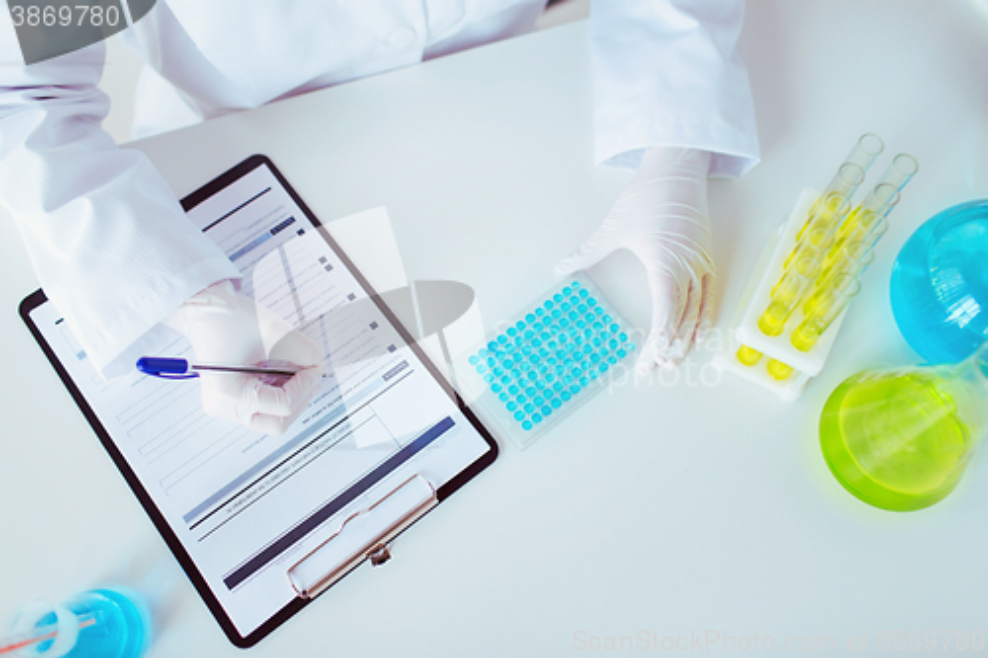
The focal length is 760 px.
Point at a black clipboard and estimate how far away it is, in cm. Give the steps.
Pixel: (147, 498)
Edges: (182, 202), (344, 574)
Size in pixels = √((344 - 182)² + (574 - 202)²) = 406 px
True size ≈ 29.4 cm
Depth = focal length · true size / size in pixels = 760 · 29.4 / 406 = 55.0 cm
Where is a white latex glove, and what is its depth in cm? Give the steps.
Pixel: (662, 247)
Edges: (658, 149), (668, 366)
Size in pixels = √((668 - 658)² + (366 - 149)²) = 217 px
True size ≈ 18.0 cm
Depth = focal length · true size / size in pixels = 760 · 18.0 / 217 = 63.0 cm
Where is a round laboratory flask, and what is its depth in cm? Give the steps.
Pixel: (87, 627)
Edges: (14, 631), (149, 621)
Size in pixels = √((149 - 14)² + (631 - 621)²) = 135 px
True size ≈ 9.2 cm
Depth = focal length · true size / size in pixels = 760 · 9.2 / 135 = 51.8 cm
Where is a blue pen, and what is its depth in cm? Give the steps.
Pixel: (194, 368)
Edges: (137, 366), (297, 370)
Size in pixels = √((297 - 137)² + (370 - 366)²) = 160 px
True size ≈ 11.9 cm
Depth = focal length · true size / size in pixels = 760 · 11.9 / 160 = 56.5 cm
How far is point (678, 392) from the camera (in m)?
0.609
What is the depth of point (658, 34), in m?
0.692
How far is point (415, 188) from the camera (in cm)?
67.7
